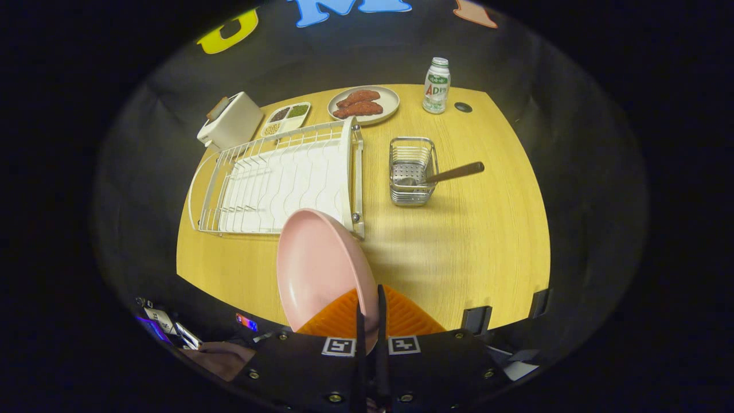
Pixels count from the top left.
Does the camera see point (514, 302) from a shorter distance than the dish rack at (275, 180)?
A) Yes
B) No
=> A) Yes
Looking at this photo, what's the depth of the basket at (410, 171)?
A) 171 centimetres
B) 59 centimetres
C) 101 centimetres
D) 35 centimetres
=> D) 35 centimetres
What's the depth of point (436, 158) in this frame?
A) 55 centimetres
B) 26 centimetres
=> B) 26 centimetres
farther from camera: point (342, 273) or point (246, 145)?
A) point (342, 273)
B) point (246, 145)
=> B) point (246, 145)
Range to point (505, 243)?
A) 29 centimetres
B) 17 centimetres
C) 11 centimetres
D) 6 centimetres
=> A) 29 centimetres
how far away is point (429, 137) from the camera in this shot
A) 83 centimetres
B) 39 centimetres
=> B) 39 centimetres
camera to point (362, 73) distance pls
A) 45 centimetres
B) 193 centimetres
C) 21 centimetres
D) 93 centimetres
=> A) 45 centimetres
